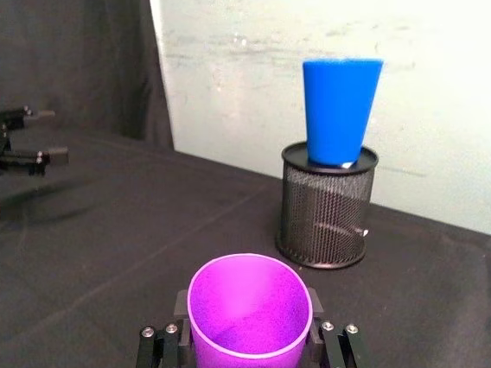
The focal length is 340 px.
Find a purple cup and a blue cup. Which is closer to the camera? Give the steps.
Purple cup: pixel (250, 305), depth ≈ 17.0 cm
Blue cup: pixel (340, 86), depth ≈ 25.7 cm
Compare the depths: 17.0 < 25.7
Closer to the camera: purple cup
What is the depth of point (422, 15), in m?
0.544
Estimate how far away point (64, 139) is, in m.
0.759
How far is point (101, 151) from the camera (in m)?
0.664
